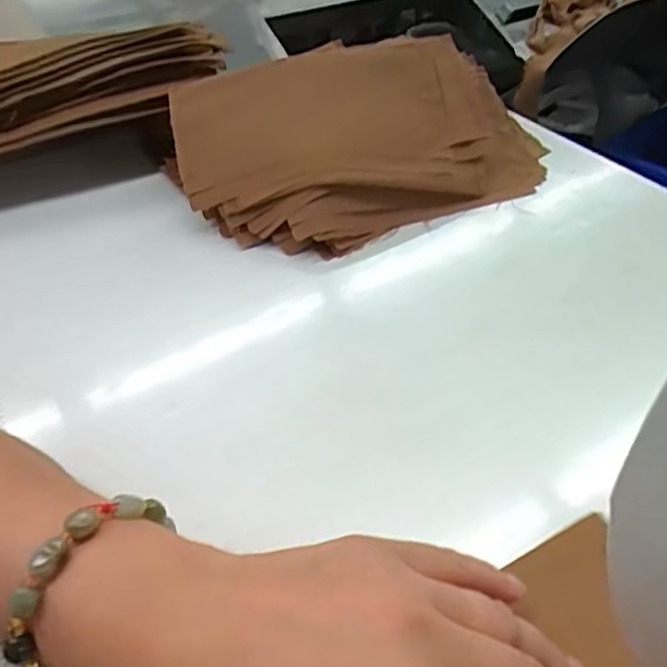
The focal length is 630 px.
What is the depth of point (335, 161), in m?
0.44
